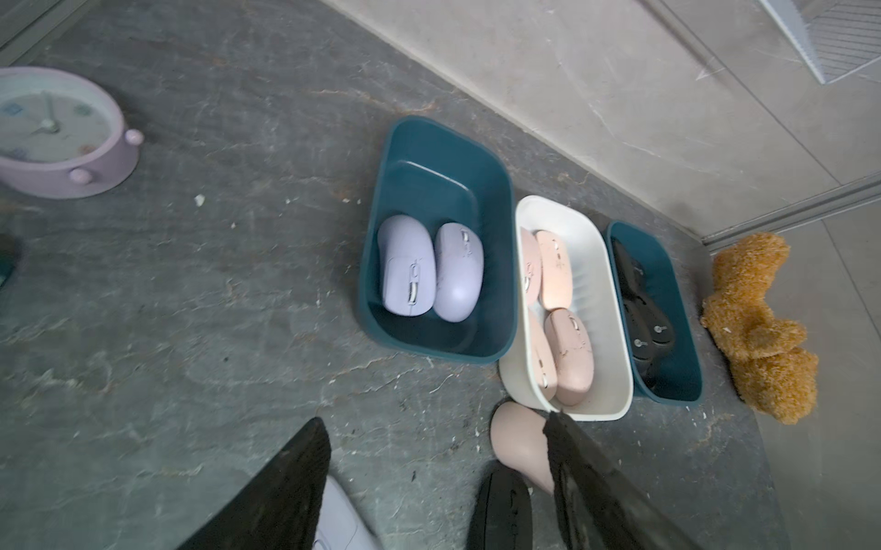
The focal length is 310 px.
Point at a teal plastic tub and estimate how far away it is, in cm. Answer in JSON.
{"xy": [442, 180], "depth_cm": 41.4}
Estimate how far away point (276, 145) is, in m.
0.33
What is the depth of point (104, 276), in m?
0.23
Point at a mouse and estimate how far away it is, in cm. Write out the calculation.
Position in the image: (408, 273)
Endpoints: (403, 215), (411, 315)
Size in pixels = sqrt((411 - 403)^2 + (315 - 215)^2) = 100 px
Physical size: about 10.4 cm
Depth = focal length * physical size / size in pixels = 310 * 10.4 / 100 = 32.2 cm
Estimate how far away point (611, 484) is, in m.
0.06
